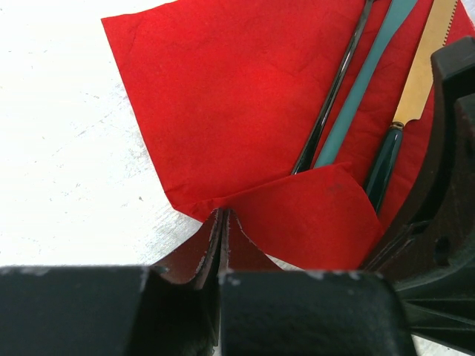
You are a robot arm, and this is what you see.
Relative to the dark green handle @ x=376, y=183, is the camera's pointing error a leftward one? yes
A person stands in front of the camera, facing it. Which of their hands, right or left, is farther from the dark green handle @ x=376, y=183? right
